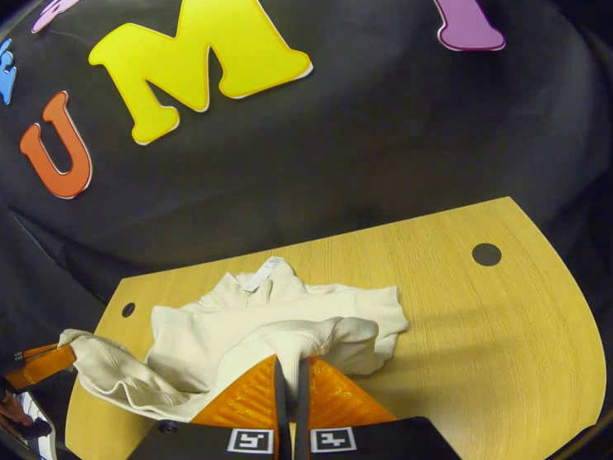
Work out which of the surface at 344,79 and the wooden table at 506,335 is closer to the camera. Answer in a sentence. The wooden table at 506,335 is nearer the lens.
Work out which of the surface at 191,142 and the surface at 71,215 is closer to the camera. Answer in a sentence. The surface at 191,142 is nearer the lens.
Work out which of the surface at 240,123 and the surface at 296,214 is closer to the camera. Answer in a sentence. The surface at 240,123 is nearer the lens.
